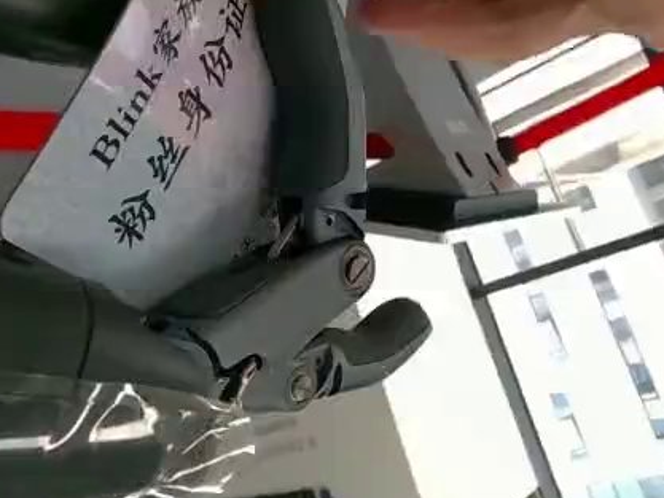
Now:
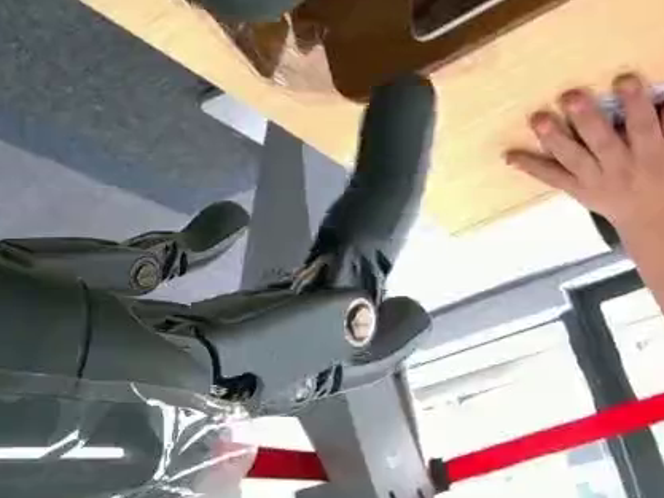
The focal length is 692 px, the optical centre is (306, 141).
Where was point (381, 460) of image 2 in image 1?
[443, 126]
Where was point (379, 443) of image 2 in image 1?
[440, 113]
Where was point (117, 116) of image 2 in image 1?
out of view
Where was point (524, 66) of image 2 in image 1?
out of view
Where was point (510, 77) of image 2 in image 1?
out of view
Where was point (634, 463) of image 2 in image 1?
out of view
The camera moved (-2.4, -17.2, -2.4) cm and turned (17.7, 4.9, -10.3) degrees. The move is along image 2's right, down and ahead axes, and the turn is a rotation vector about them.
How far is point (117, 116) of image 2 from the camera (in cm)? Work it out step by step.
Same point in image 1: out of view, so can't triangulate
Estimated depth ≈ 164.1 cm
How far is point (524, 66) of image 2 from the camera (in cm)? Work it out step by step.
Same point in image 1: out of view, so can't triangulate
Estimated depth ≈ 42.1 cm
